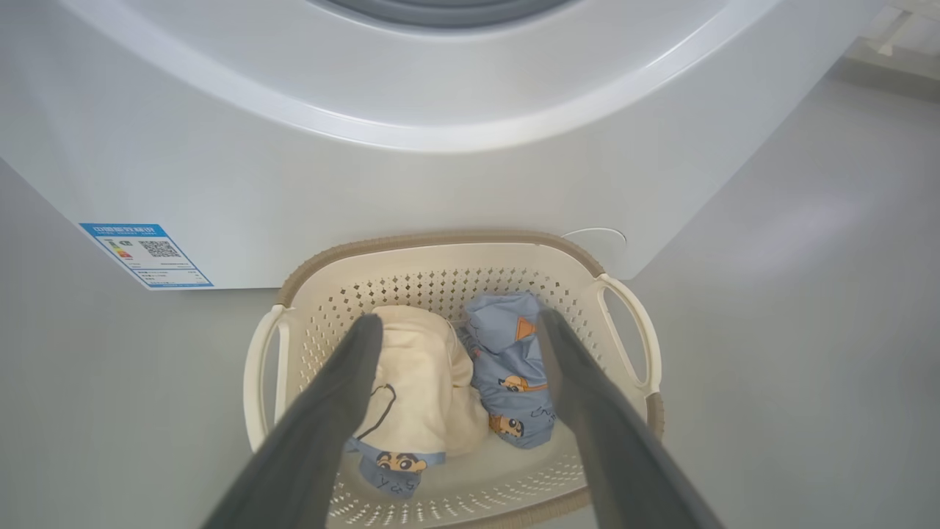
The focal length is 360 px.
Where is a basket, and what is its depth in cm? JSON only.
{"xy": [553, 270], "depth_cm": 37.5}
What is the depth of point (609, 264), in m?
0.448
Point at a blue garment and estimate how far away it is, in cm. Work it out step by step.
Position in the image: (497, 336)
Opposite edges: (495, 295), (516, 446)
Size in the image = √((516 - 495)² + (446 - 295)²) = 152 px
True size ≈ 15.4 cm
Distance from the camera = focal length × true size / size in the image = 360 × 15.4 / 152 = 36.5 cm
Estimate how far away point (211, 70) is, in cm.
21.3
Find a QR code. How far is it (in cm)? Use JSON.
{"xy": [158, 248], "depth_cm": 33.0}
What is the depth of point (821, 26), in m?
0.216
